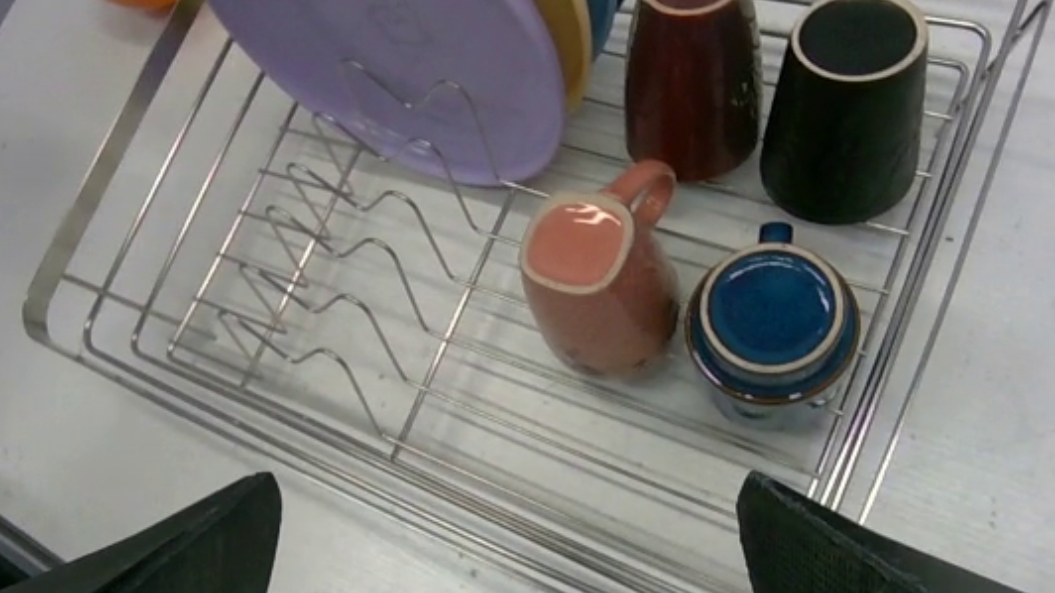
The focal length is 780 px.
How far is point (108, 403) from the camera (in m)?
0.507
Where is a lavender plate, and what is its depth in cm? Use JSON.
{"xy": [371, 4], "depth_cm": 36.8}
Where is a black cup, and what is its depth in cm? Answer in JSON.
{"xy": [843, 125], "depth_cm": 30.9}
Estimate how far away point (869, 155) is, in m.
0.320
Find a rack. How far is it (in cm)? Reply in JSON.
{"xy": [316, 302], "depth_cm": 47.2}
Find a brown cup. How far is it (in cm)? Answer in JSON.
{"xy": [695, 70], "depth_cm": 32.8}
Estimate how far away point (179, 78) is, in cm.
55.9
